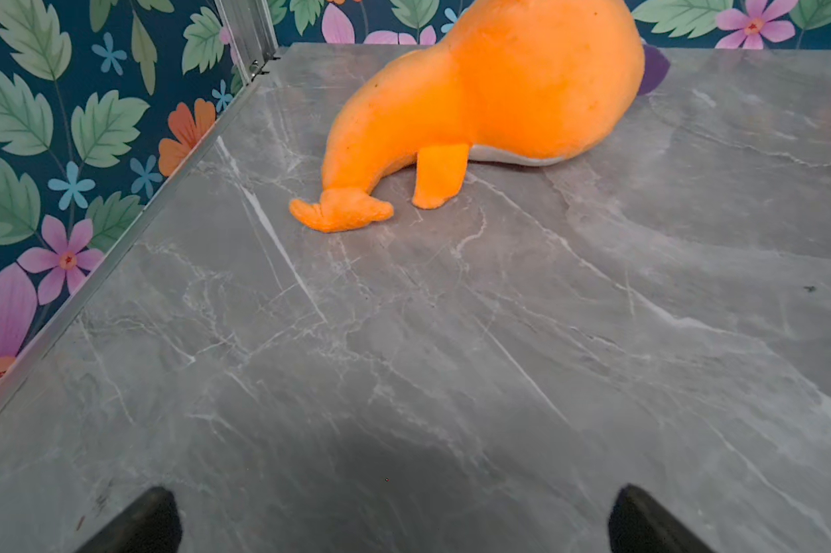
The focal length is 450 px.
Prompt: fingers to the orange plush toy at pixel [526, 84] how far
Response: 8.3 inches

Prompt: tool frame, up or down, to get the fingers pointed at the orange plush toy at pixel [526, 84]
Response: up

